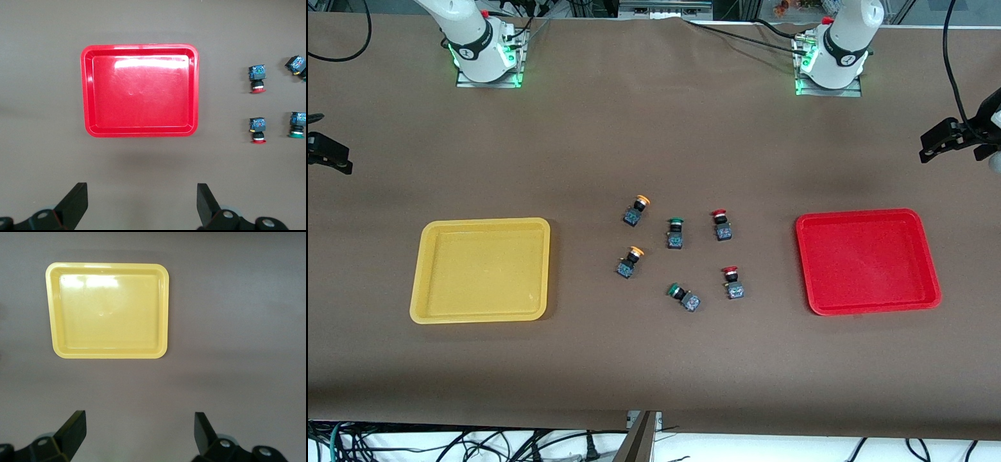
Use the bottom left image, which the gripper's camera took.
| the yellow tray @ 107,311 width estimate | 13 inches |
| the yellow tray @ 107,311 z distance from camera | 22 inches |
